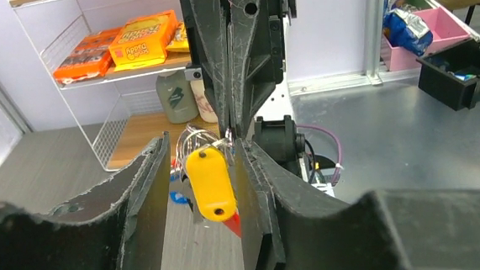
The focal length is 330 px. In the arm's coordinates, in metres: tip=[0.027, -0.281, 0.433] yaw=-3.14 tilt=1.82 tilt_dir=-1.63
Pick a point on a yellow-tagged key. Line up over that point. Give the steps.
Yellow-tagged key: pixel (206, 165)
Spot straight below the gripper: (229, 220)
Error right in the image ~ -0.005 m
Error up in the image ~ 0.012 m
Image right, in the arm's axes = (cos(yaw), sin(yaw)) = (cos(-3.14), sin(-3.14)) = (-1.000, -0.002)
Image up, in the arm's axes = (-sin(yaw), cos(yaw)) = (0.002, -1.000)
Move = error right * image right + error up * image up = -0.005 * (-1.000, -0.002) + 0.012 * (0.002, -1.000) = (0.005, -0.012) m
New position = tip + move = (0.027, -0.281) + (0.005, -0.012) = (0.032, -0.293) m
Length of the move = sqrt(0.005**2 + (-0.012)**2) = 0.013 m
Lined up before moving (within 0.02 m)? 0.013 < 0.02, so yes
